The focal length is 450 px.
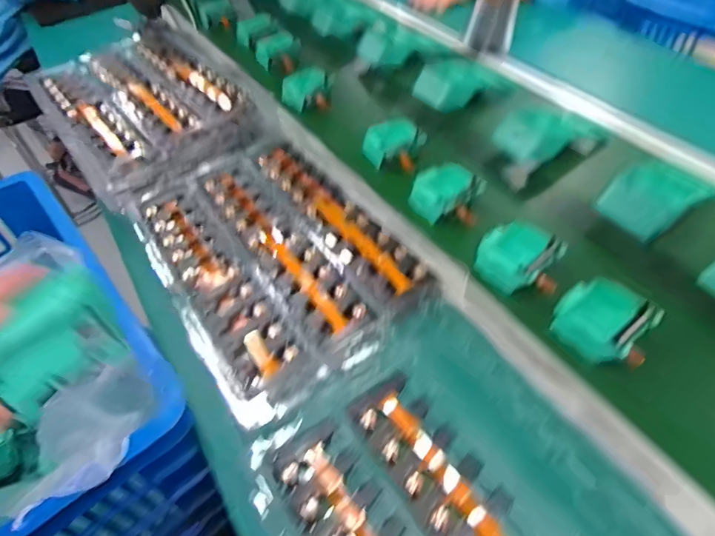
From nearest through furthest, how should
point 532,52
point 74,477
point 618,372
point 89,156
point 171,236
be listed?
point 74,477 → point 618,372 → point 171,236 → point 89,156 → point 532,52

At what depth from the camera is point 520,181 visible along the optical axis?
26.59 inches

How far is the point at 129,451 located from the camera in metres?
0.371

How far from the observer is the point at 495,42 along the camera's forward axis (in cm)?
92.8

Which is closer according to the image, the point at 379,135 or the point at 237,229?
the point at 237,229

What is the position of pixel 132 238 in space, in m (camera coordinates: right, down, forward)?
(-0.314, -0.041, 0.631)

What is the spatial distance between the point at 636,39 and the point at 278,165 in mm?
895

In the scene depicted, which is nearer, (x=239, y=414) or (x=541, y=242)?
(x=239, y=414)

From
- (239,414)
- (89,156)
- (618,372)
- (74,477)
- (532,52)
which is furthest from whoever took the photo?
(532,52)

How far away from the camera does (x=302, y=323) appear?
469 mm

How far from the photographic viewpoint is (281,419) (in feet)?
1.372

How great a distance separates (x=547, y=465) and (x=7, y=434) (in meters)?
0.654

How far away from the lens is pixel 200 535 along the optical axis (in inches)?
23.18

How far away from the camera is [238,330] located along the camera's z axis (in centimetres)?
47.2

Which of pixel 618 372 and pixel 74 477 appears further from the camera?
pixel 618 372

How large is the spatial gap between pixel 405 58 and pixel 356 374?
2.354 feet

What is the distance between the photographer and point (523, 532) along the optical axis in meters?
0.362

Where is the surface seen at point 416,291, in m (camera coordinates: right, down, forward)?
(0.064, 0.025, 0.487)

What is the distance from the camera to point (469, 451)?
1.290 feet

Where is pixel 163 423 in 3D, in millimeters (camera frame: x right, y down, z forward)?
(-165, 132, 384)

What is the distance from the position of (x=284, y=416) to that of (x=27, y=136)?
5.287 feet

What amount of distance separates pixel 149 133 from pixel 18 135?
1202mm

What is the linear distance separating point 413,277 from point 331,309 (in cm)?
9.7
